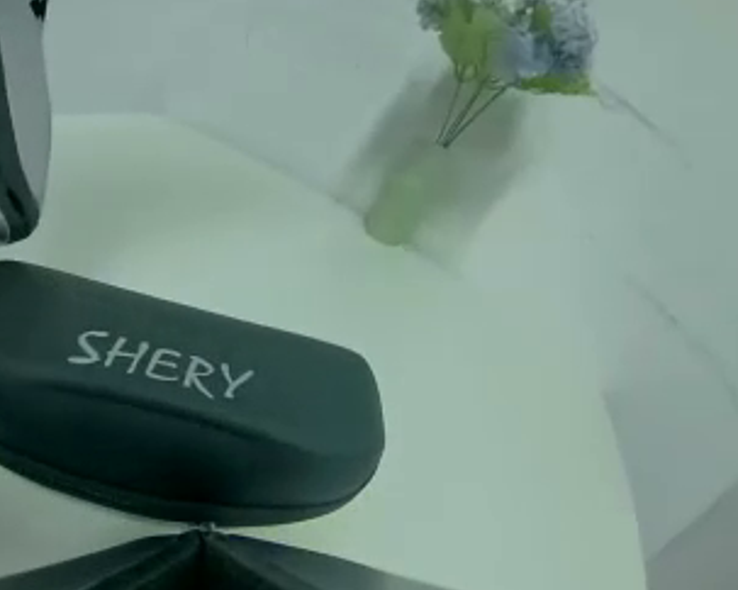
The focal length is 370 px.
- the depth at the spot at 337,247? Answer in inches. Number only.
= 15.7
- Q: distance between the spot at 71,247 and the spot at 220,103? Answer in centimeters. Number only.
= 43.4
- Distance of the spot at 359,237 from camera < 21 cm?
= no
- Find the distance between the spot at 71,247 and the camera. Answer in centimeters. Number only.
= 18.8
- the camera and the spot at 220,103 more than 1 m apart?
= no
